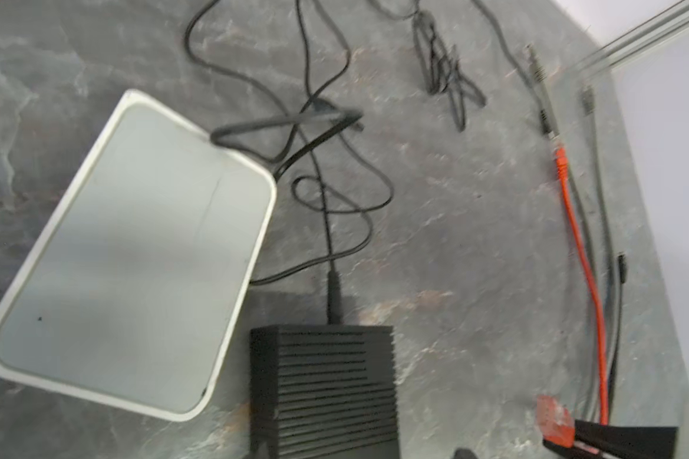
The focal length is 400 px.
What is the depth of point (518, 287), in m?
0.336
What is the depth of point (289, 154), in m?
0.223
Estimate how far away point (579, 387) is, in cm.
36.3
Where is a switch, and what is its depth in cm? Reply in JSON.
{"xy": [329, 393], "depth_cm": 17.4}
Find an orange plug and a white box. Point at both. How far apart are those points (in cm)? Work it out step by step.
Orange plug: at (554, 420), depth ≈ 17.5 cm
White box: at (139, 258), depth ≈ 14.3 cm
Gap in the image plane ≈ 17.8 cm
Depth gap = 17.5 - 14.3 = 3.2 cm
Distance = √(gap in the image plane² + depth gap²) = √(17.8² + 3.2²) = 18.1 cm
